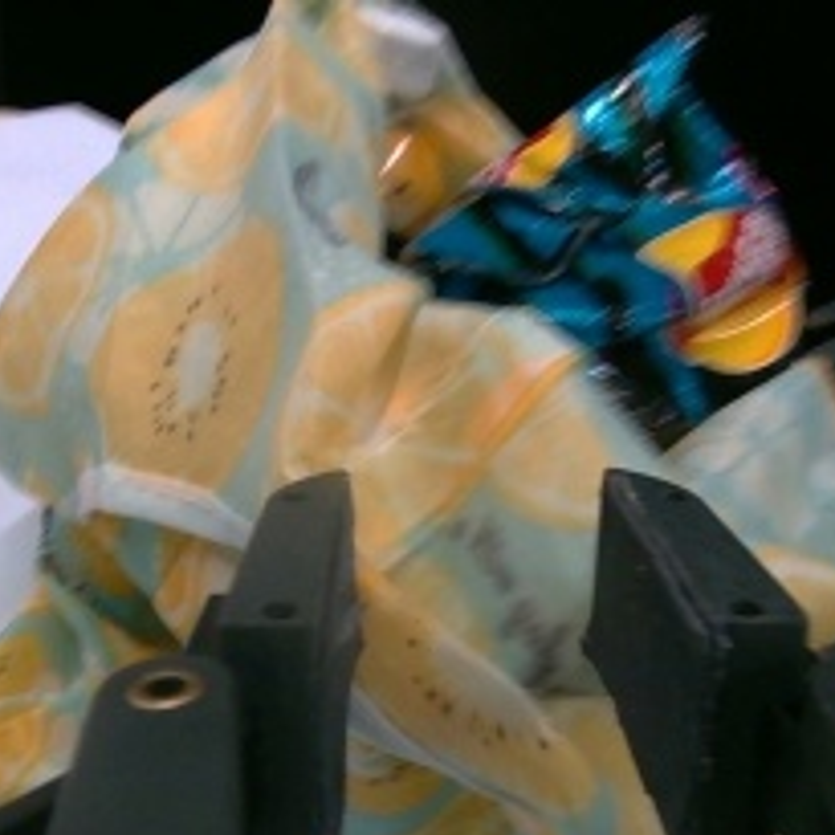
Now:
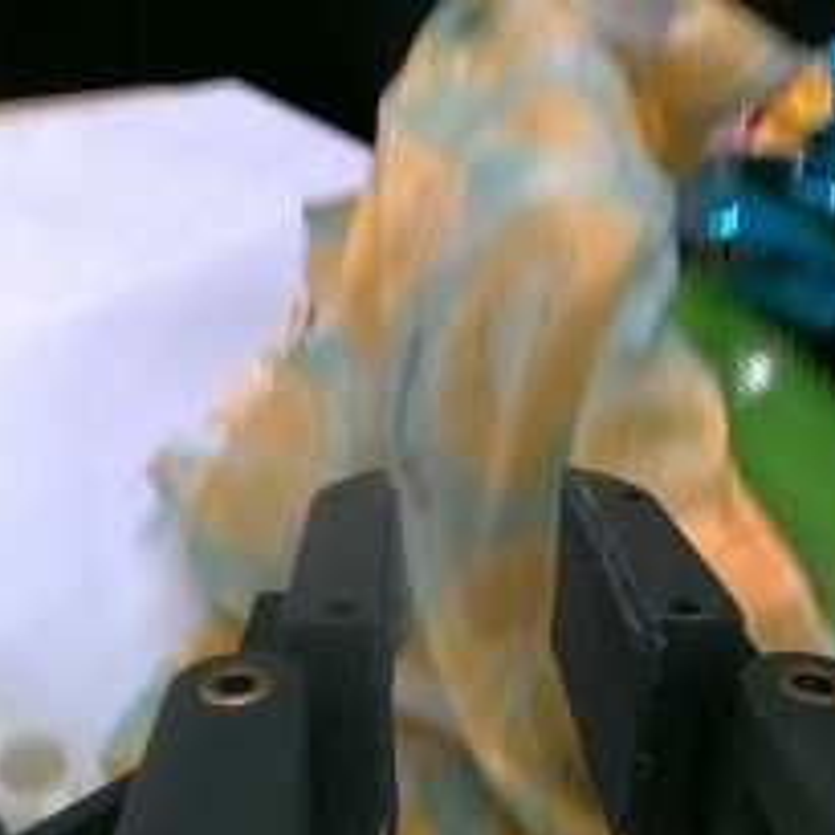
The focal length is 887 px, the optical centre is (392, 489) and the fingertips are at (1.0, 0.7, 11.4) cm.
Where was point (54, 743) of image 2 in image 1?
out of view
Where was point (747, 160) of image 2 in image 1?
[492, 192]
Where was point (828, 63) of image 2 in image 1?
[578, 120]
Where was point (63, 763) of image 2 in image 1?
out of view
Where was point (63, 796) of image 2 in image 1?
out of view
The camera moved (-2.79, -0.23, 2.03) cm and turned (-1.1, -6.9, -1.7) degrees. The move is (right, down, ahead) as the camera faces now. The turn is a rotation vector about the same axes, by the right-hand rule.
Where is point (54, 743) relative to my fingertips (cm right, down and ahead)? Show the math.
Match in image 1: out of view, so can't triangulate
Depth by eye ≈ 16.2 cm
Right of the camera = (x - centre x) × depth / focal length = (54 - 392) × 16.2 / 887 = -6.2 cm
Down from the camera = (y - centre y) × depth / focal length = (743 - 489) × 16.2 / 887 = 4.6 cm
Offset = (right, down, depth) - fingertips = (-6.2, 4.6, 16.2) - (1.0, 0.7, 11.4) = (-7.2, 3.9, 4.8) cm
Between the fingers? no
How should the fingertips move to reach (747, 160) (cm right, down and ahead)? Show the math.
Match in image 1: (492, 192)
Lens distortion: small
With the camera's turn undone = (492, 192) rotated by (1.1, 6.9, 1.7) degrees = (613, 171)
Parallax in x = 613 - 747 = -134 px
Pixels from centre = 613 - 392 = 221 px
Depth = (focal length × move right - pixels from centre × move ahead) / parallax = (887 × (-2.79) - 221 × 2.03) / (-134) = (-2474.73 - 448.63) / (-134) = -2923.36 / (-134) = 21.8 cm
Right of the camera = (x - centre x) × depth / focal length = (747 - 392) × 21.8 / 887 = 8.7 cm
Down from the camera = (y - centre y) × depth / focal length = (160 - 489) × 21.8 / 887 = -8.1 cm
Offset = (right, down, depth) - fingertips = (8.7, -8.1, 21.8) - (1.0, 0.7, 11.4) = (7.7, -8.8, 10.4) cm
Between the fingers? no
